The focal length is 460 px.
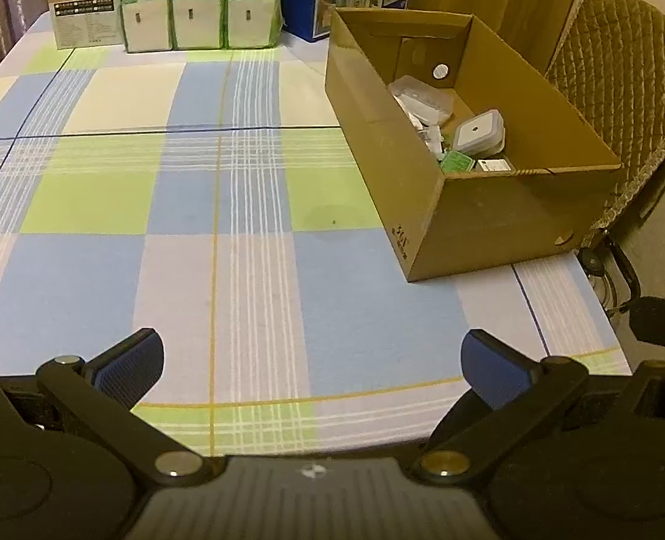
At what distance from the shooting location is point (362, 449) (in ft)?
1.09

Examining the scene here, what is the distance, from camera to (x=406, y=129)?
370 millimetres

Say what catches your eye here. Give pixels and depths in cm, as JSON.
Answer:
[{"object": "desk", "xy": [228, 225], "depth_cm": 44.9}]

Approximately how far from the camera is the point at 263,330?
382 mm

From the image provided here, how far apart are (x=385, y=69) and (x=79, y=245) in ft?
1.53

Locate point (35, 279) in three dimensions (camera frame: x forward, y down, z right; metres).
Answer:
(0.375, 0.016, -0.285)

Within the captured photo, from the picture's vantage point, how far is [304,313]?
0.40 metres

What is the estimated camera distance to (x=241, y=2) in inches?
23.73

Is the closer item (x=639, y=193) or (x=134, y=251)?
(x=134, y=251)

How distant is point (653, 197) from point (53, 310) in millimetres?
1054

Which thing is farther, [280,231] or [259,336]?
[280,231]

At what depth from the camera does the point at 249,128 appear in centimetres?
55.0

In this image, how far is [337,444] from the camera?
0.33 m

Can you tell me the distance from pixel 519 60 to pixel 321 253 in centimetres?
34.9

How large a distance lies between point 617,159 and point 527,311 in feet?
0.58

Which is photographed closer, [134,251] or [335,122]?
[134,251]

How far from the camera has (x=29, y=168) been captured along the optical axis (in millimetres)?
462

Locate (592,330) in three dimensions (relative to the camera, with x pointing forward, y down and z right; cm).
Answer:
(41.4, 6.8, 26.7)
